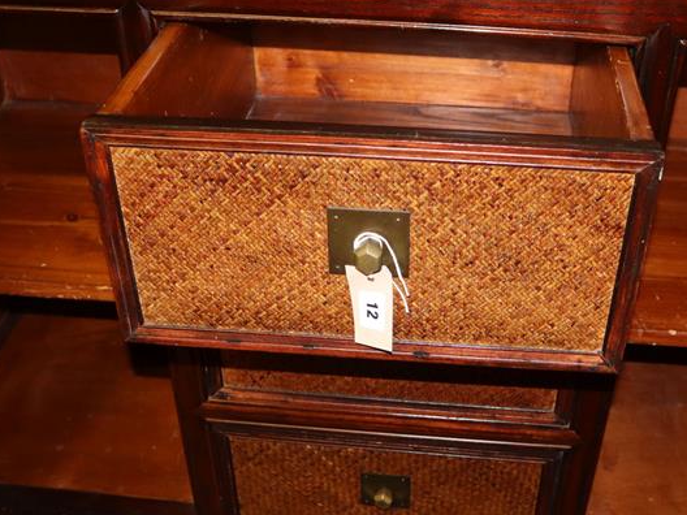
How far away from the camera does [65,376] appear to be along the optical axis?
1.41 meters

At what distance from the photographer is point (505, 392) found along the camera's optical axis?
988mm

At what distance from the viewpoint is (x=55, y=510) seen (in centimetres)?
119

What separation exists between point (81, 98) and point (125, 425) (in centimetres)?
49

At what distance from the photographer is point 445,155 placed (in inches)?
26.2

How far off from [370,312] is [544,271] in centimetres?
15

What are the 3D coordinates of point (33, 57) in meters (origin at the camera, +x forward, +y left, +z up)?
(1.36, 0.45, 0.29)

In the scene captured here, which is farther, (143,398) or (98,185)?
(143,398)

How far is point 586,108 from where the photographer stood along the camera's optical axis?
99 centimetres

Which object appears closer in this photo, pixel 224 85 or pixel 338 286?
pixel 338 286

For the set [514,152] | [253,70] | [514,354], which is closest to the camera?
[514,152]

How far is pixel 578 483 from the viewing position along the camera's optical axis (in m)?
1.02

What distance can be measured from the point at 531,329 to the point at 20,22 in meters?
0.95

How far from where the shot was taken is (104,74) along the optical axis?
1.36 metres

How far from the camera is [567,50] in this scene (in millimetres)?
1131

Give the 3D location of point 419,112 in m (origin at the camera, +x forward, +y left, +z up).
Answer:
(1.18, -0.10, 0.19)

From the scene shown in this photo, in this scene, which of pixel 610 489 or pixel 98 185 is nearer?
pixel 98 185

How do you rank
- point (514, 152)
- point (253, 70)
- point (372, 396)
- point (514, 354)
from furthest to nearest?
point (253, 70), point (372, 396), point (514, 354), point (514, 152)

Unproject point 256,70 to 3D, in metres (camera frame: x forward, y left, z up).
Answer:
(1.22, 0.11, 0.25)

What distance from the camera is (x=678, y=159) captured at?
1.20 metres

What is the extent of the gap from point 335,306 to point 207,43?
35 centimetres

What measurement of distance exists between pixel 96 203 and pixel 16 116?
71cm

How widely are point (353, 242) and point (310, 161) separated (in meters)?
0.08
